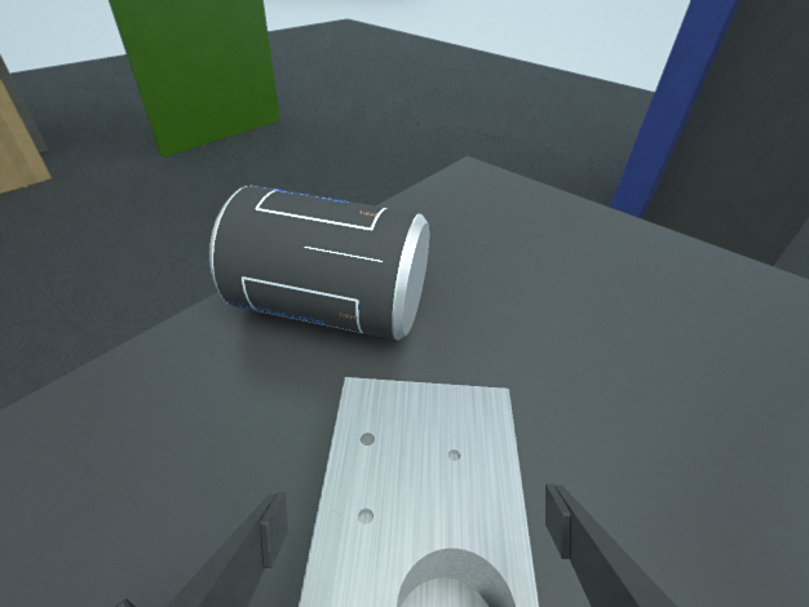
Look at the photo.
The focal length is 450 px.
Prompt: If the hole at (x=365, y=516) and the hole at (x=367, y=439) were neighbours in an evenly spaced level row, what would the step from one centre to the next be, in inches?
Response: 1.2

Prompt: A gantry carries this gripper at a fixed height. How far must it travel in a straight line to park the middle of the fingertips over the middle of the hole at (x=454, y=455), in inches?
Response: 1.6

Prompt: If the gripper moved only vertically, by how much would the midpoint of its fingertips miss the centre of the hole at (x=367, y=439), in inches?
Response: 1.8

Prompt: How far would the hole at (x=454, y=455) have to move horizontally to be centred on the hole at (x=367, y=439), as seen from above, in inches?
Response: 1.4

